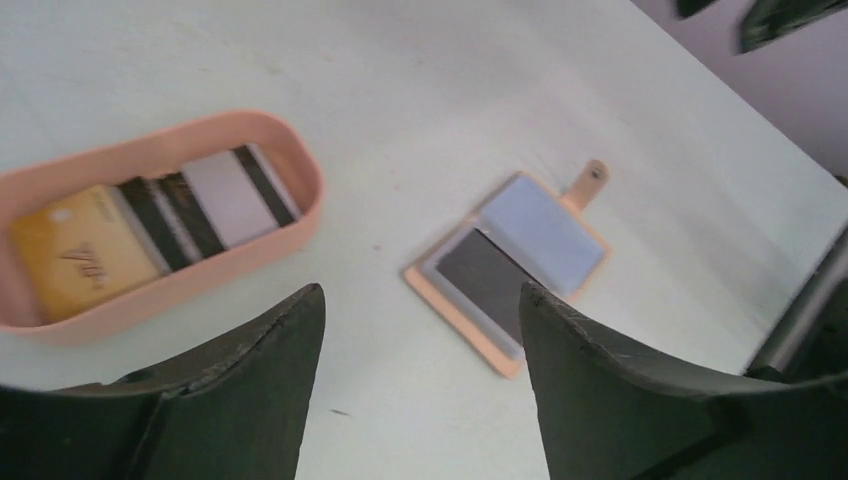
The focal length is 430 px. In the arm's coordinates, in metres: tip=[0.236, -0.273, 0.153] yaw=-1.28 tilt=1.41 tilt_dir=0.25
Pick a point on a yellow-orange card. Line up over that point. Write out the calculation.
Yellow-orange card: pixel (80, 249)
Going straight down, the gripper lands at: (367, 381)
Offset right in the picture: about -0.177 m
Offset up in the picture: about 0.062 m
Picture right, in the arm's axes = (cos(yaw), sin(yaw)) = (cos(-1.28), sin(-1.28)) = (0.287, -0.958)
Picture up, in the arm's axes = (-sin(yaw), cos(yaw)) = (0.958, 0.287)
Move = offset right * picture right + offset up * picture up = -0.177 * (0.287, -0.958) + 0.062 * (0.958, 0.287) = (0.009, 0.187) m
Target = tip + move = (0.236, -0.273) + (0.009, 0.187) = (0.245, -0.086) m
Distance to move = sqrt(0.009^2 + 0.187^2) = 0.187 m
Lined up already (within 0.02 m)? 0.187 >= 0.02, so no
